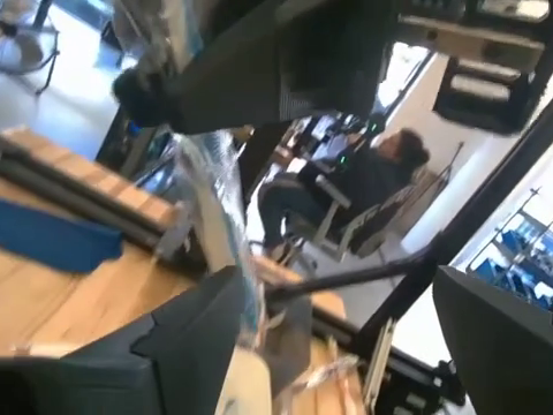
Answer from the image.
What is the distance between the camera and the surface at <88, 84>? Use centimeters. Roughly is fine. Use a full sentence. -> From the lens, the surface at <88, 84> is about 347 centimeters away.
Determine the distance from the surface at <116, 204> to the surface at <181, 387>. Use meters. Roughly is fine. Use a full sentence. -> The segment joining the surface at <116, 204> and the surface at <181, 387> has a length of 0.67 meters.
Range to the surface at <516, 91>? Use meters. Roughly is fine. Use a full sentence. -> The camera sees the surface at <516, 91> at a depth of 0.13 meters.
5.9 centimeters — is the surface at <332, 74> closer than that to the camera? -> No.
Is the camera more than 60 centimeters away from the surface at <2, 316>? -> No.
